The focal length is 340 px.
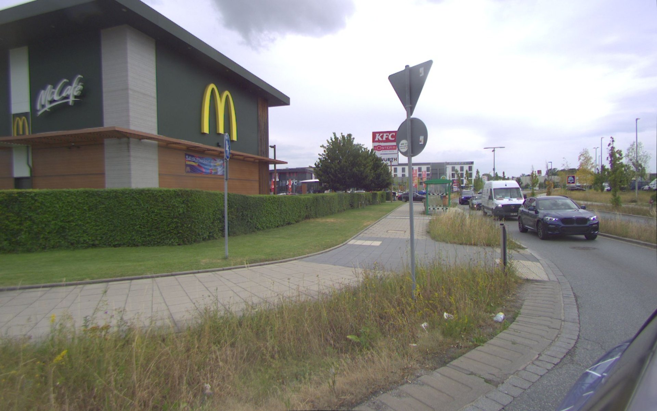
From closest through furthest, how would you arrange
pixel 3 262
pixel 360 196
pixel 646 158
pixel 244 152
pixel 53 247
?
pixel 3 262 → pixel 53 247 → pixel 244 152 → pixel 360 196 → pixel 646 158

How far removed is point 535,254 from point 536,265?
176cm

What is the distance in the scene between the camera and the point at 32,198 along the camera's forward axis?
902 centimetres

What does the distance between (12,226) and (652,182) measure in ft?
208

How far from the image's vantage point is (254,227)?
13845 mm

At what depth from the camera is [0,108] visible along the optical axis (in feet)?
57.8

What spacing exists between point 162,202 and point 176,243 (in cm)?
125

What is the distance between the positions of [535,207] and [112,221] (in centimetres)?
1591

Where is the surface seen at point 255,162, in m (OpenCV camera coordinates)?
(-5.14, -2.79, 25.56)

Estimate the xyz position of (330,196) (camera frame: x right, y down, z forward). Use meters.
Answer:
(0.39, -0.34, 22.55)

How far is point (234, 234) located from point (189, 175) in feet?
25.1

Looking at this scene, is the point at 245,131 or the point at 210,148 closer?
the point at 210,148

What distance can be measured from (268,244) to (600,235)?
42.8 ft

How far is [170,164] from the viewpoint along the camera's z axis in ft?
57.0

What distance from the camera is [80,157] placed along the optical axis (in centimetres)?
1596

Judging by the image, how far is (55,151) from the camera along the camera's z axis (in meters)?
16.5

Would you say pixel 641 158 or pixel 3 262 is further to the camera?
pixel 641 158

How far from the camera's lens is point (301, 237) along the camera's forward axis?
12151mm

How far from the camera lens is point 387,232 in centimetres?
1403

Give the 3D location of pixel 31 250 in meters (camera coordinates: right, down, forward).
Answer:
(-7.80, 1.26, 9.07)

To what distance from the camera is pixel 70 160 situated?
1617 cm

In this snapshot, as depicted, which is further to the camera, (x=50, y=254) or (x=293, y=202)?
(x=293, y=202)

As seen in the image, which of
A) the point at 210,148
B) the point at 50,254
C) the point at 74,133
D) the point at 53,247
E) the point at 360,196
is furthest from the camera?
the point at 360,196
